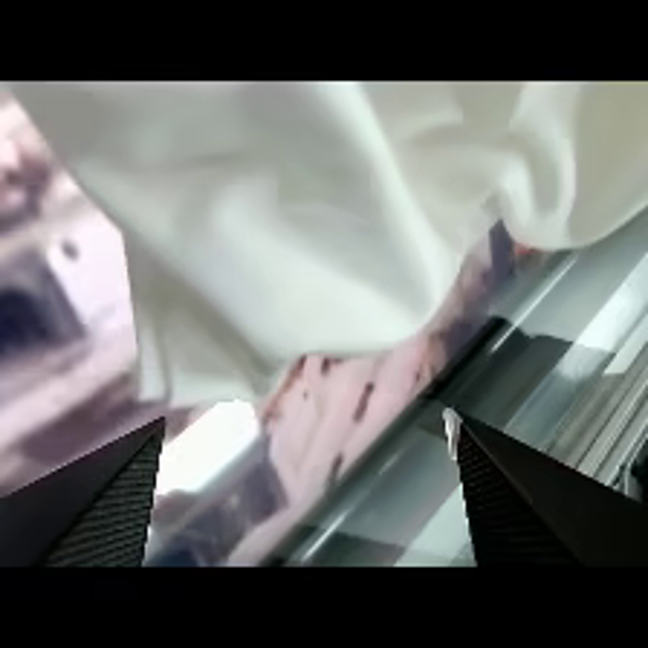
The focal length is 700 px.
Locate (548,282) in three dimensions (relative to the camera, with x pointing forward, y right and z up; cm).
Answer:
(36.2, 12.8, 2.7)

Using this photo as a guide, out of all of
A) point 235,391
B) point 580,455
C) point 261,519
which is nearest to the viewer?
point 261,519

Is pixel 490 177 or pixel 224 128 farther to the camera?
pixel 490 177

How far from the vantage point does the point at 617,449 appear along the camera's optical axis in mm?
402

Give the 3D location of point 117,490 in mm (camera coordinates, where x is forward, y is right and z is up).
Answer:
(110, -29, -25)

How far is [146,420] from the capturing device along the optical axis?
206mm

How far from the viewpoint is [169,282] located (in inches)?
7.78

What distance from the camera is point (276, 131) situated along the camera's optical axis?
0.689 ft

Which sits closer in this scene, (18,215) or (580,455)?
(18,215)

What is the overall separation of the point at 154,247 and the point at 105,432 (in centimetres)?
5.4

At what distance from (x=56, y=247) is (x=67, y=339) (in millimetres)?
25

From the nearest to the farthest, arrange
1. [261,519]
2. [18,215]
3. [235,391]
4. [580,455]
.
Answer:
[261,519]
[18,215]
[235,391]
[580,455]

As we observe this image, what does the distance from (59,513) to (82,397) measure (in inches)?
3.84

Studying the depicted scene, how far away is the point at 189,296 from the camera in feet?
0.67

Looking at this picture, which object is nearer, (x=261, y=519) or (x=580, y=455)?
(x=261, y=519)

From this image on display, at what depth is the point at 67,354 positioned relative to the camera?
0.18m

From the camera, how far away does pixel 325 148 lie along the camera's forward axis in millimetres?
222

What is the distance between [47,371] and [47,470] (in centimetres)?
2.8

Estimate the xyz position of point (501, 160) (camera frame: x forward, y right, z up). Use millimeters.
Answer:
(298, 86, 75)

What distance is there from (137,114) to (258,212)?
0.05 metres

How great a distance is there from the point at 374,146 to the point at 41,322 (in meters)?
0.12

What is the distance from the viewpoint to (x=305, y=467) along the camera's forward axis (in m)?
0.27

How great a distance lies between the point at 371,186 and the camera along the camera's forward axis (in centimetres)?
23.5
